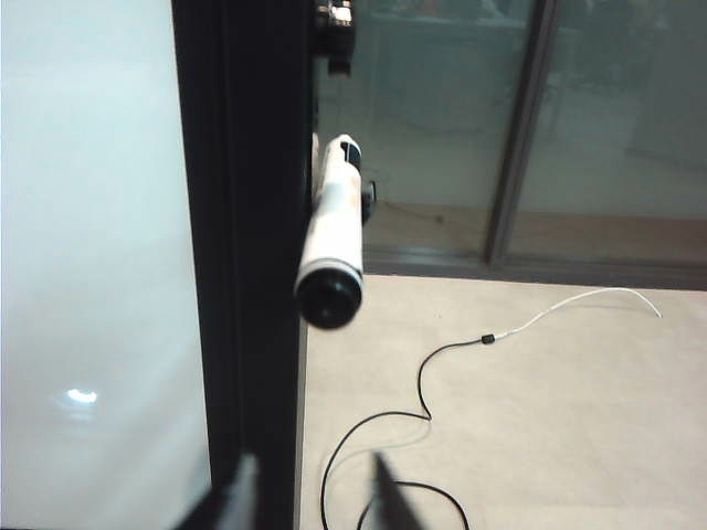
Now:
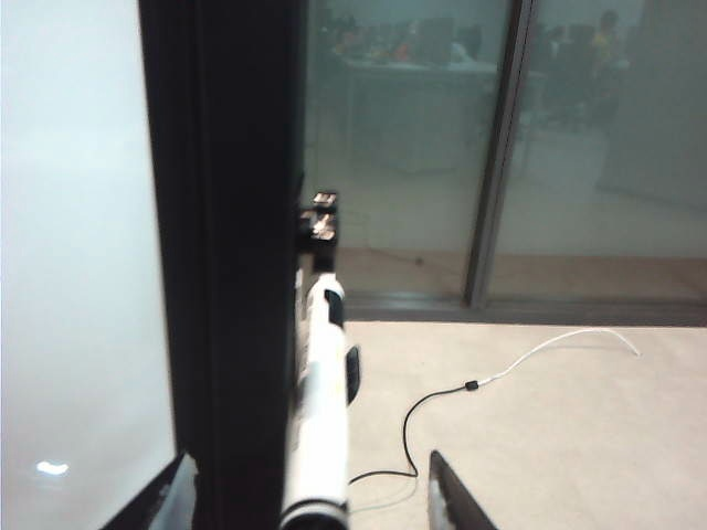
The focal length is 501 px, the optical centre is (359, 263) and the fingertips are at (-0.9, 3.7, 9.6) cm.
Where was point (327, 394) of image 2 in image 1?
[343, 202]
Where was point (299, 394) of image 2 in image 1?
[316, 205]
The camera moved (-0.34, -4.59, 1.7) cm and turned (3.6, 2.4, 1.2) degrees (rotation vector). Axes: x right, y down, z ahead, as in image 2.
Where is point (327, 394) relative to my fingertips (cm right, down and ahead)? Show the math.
In image 1: (343, 202)
Lens distortion: small
Without the rotation = (343, 202) rotated by (-3.6, -2.4, -1.2) degrees = (321, 234)
Shift in y = 234 - 394 = -160 px
Pixels from centre = 234 - 263 = -29 px
Depth = (focal length · move down - pixels from centre · move ahead) / shift = (501 · (-4.59) - (-29) · 1.7) / (-160) = (-2299.59 - (-49.3)) / (-160) = -2250.29 / (-160) = 14.1 cm
Right of the camera = (x - centre x) · depth / focal length = (327 - 359) · 14.1 / 501 = -0.9 cm
Down from the camera = (y - centre y) · depth / focal length = (394 - 263) · 14.1 / 501 = 3.7 cm
From the fingertips = (right, down, depth) - fingertips = (-0.9, 3.7, 14.1) - (-0.9, 3.7, 9.6) = (0.0, 0.0, 4.5) cm
Would the fingertips close on that exact spot? no
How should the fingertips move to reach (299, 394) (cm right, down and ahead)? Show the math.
In image 1: (316, 205)
Lens distortion: small
Without the rotation = (316, 205) rotated by (-3.6, -2.4, -1.2) degrees = (294, 238)
Shift in y = 238 - 394 = -156 px
Pixels from centre = 238 - 263 = -25 px
Depth = (focal length · move down - pixels from centre · move ahead) / shift = (501 · (-4.59) - (-25) · 1.7) / (-156) = (-2299.59 - (-42.5)) / (-156) = -2257.09 / (-156) = 14.5 cm
Right of the camera = (x - centre x) · depth / focal length = (299 - 359) · 14.5 / 501 = -1.7 cm
Down from the camera = (y - centre y) · depth / focal length = (394 - 263) · 14.5 / 501 = 3.8 cm
From the fingertips = (right, down, depth) - fingertips = (-1.7, 3.8, 14.5) - (-0.9, 3.7, 9.6) = (-0.8, 0.1, 4.9) cm
Would the fingertips close on that exact spot? no
